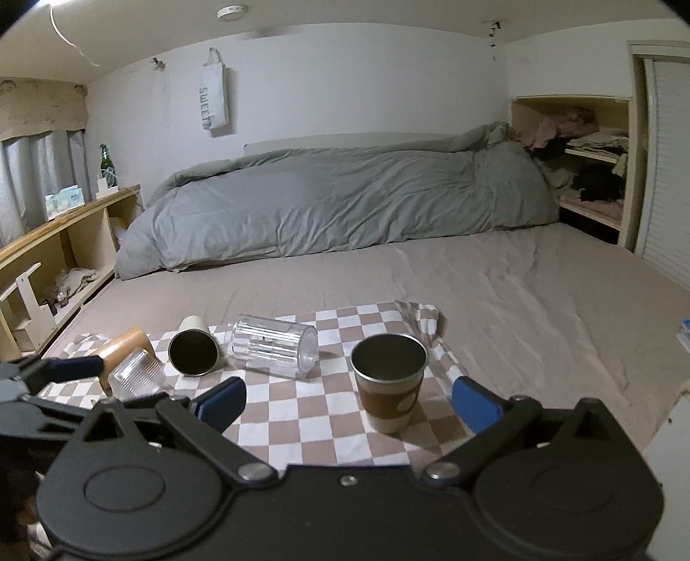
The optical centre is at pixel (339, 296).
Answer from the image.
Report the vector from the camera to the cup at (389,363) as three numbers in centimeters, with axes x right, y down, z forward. [3.9, 6.8, 33.9]
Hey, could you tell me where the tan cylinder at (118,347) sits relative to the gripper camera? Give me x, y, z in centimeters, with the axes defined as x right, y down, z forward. [-40.2, 8.2, 44.3]
